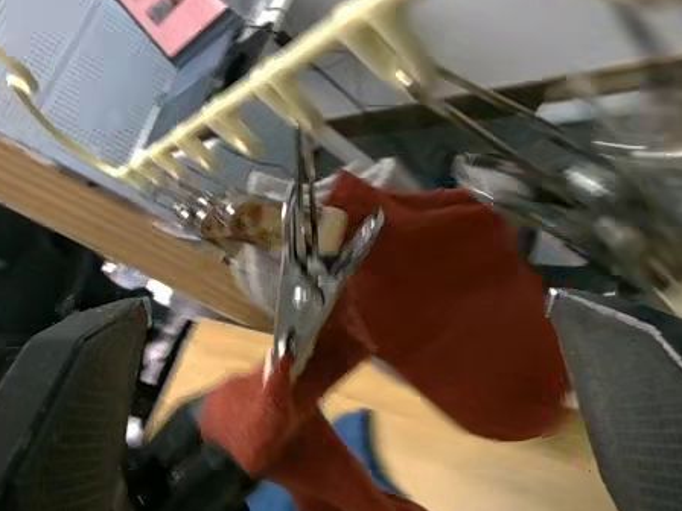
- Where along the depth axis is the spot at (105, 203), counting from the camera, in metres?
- 0.538 m
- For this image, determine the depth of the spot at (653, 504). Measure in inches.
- 3.1 in
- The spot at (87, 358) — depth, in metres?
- 0.076 m
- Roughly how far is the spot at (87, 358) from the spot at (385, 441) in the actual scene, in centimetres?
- 36.0 cm
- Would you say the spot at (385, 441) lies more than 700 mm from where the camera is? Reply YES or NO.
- NO
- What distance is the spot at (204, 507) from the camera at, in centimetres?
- 18.9 cm
